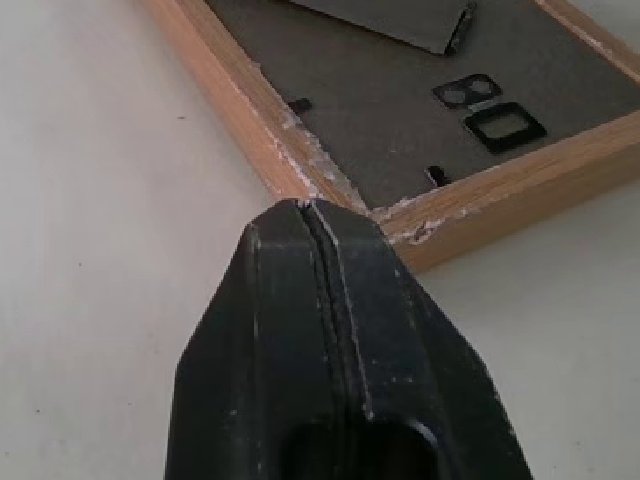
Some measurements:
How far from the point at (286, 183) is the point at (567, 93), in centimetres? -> 9.1 cm
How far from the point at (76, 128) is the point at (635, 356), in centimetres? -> 16.5 cm
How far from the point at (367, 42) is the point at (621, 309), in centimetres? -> 10.3 cm
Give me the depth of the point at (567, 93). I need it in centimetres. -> 20.9 cm
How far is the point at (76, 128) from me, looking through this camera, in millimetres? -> 202 mm
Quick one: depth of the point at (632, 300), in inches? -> 7.6 in
